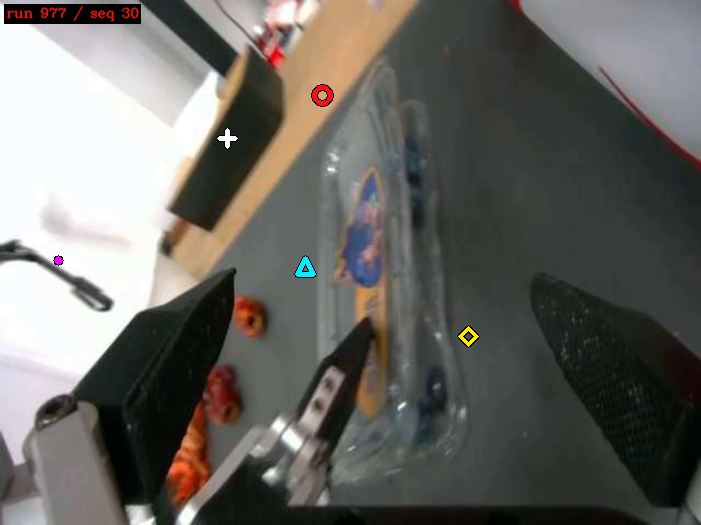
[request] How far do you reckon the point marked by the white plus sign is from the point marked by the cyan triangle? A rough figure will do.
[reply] Somewhere around 26 cm.
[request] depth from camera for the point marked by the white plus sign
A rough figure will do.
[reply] It's about 54 cm away.
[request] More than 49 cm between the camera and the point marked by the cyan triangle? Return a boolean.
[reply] False
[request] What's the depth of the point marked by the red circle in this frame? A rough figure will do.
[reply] About 48 cm from the camera.
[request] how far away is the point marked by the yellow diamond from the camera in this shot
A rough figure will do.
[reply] 21 cm from the camera.
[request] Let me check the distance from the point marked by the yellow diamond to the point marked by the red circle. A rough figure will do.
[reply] Approximately 35 cm.
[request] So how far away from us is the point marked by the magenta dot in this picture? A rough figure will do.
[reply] It's roughly 87 cm from the lens.
